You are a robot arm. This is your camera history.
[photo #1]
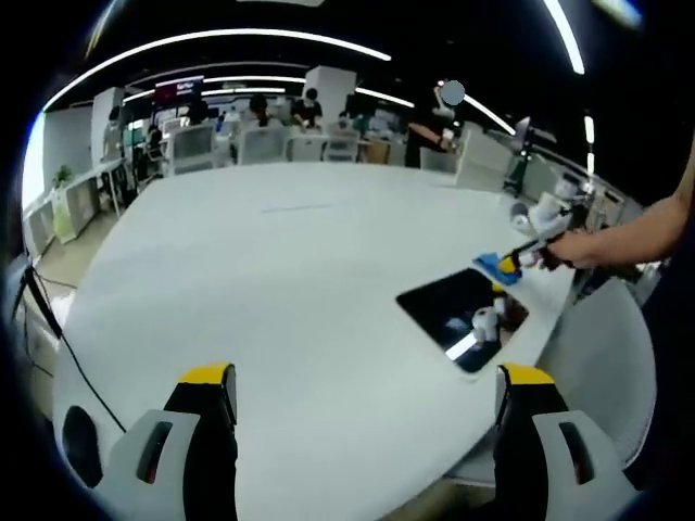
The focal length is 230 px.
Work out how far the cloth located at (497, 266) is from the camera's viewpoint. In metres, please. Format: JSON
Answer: {"result_m": 0.446}
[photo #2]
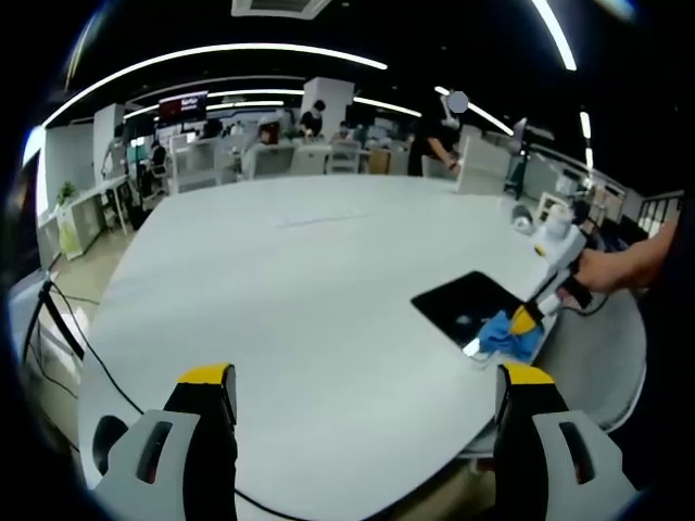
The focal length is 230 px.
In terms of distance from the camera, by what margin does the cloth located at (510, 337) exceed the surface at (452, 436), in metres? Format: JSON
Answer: {"result_m": 0.096}
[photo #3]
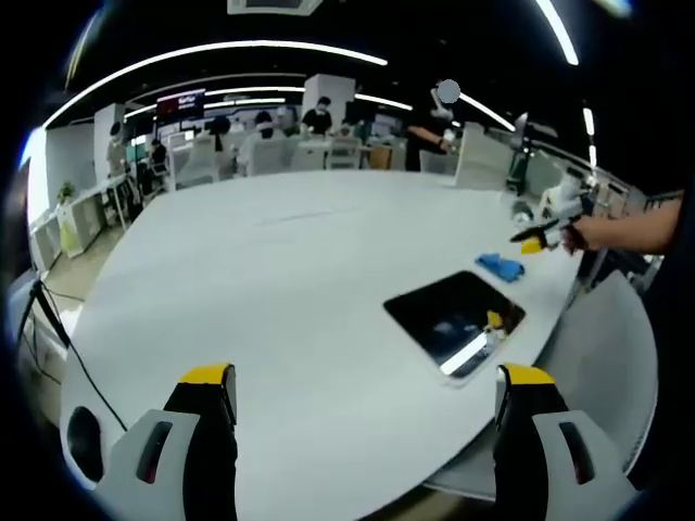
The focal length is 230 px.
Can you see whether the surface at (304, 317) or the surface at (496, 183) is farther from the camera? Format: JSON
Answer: {"result": "surface at (496, 183)"}
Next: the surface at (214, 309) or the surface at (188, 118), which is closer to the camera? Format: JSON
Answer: {"result": "surface at (214, 309)"}
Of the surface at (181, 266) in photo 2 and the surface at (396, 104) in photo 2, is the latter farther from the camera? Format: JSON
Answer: {"result": true}
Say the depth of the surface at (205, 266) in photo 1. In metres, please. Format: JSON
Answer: {"result_m": 0.329}
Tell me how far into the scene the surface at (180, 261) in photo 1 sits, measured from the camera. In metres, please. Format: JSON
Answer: {"result_m": 0.327}
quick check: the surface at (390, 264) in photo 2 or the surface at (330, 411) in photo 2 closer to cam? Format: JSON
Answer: {"result": "surface at (330, 411) in photo 2"}
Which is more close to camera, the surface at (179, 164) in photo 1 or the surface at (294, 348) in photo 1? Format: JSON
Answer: {"result": "surface at (294, 348) in photo 1"}
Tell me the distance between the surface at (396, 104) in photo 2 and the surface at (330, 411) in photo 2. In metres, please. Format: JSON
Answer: {"result_m": 5.709}
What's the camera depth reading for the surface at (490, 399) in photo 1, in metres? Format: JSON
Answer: {"result_m": 0.208}
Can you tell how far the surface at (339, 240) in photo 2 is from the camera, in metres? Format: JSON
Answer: {"result_m": 0.543}
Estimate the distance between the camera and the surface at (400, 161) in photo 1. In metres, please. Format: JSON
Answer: {"result_m": 4.404}
